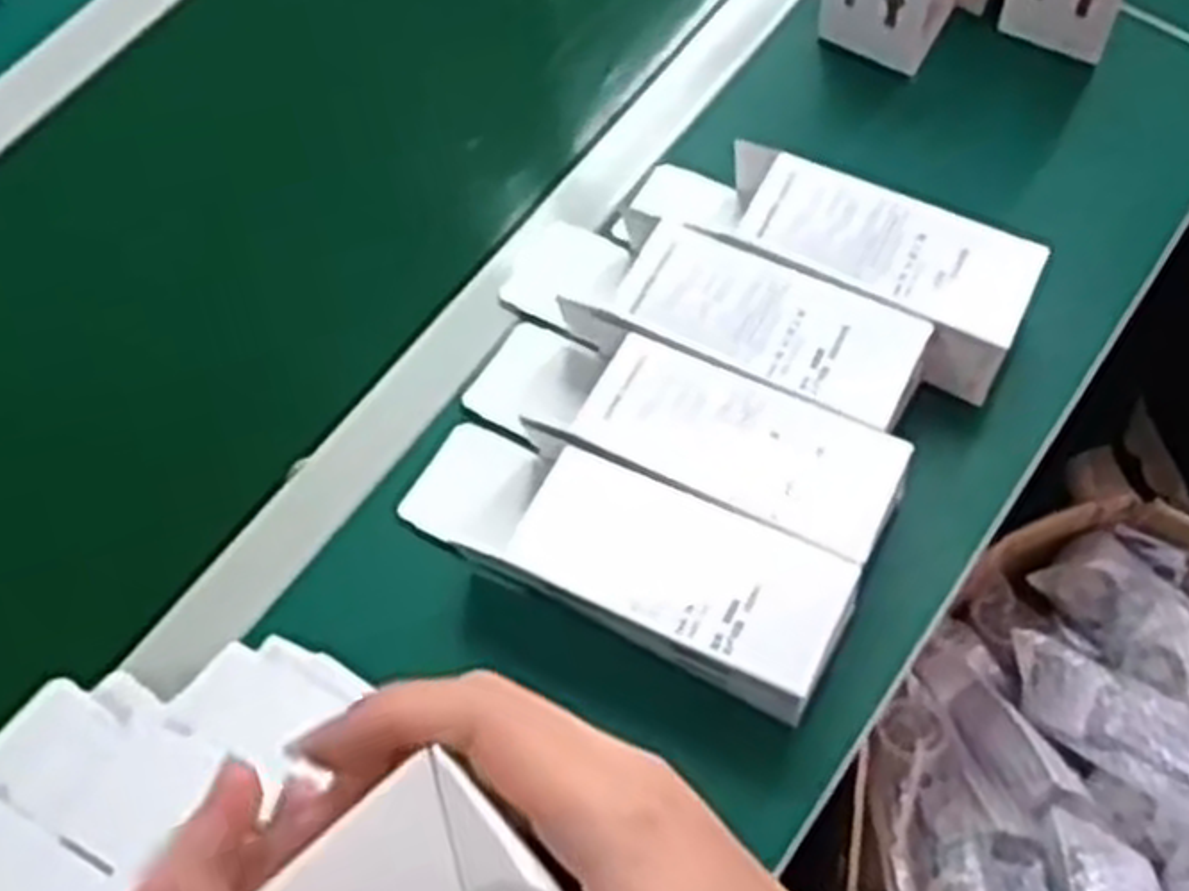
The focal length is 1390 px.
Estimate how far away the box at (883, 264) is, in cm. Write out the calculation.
Edge pixels: (736, 227), (1020, 329)
Actual span ~ 17.6 cm
Span in pixels = sqrt((1020 - 736)**2 + (329 - 227)**2) = 302 px
Depth = focal length * actual span / span in pixels = 1390 * 17.6 / 302 = 81.0 cm
